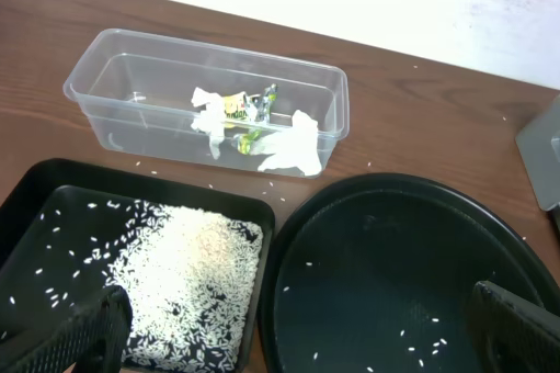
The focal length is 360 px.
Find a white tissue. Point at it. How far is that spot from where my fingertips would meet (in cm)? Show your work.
Where the fingertips would meet: pixel (294, 303), depth ≈ 9.5 cm
White tissue: pixel (288, 146), depth ≈ 43.7 cm
Forward = object depth − fingertip depth = 43.7 − 9.5 = 34.2 cm
Right of the fingertips ≈ -1.1 cm
Down from the fingertips ≈ -7.1 cm
Distance = √(forward² + right² + down²) = √(34.2² + (-1.1)² + (-7.1)²) = 34.9 cm
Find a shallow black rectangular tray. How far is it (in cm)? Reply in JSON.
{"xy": [61, 182], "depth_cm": 41.1}
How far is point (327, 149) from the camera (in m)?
0.44
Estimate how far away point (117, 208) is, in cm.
40.8
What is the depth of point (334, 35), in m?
0.70
